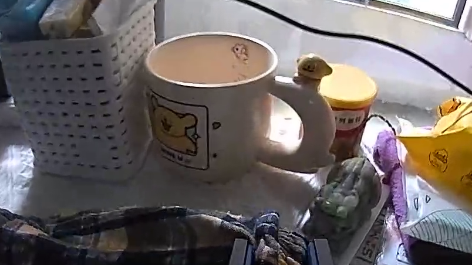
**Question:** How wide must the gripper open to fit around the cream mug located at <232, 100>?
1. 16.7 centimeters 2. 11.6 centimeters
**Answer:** 2. 11.6 centimeters

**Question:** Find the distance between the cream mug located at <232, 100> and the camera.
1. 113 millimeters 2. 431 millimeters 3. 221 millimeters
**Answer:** 3. 221 millimeters

